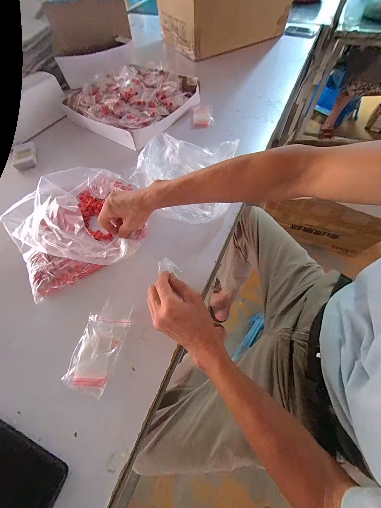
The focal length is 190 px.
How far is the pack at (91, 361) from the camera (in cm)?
30.5
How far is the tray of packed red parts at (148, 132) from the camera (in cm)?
63.1
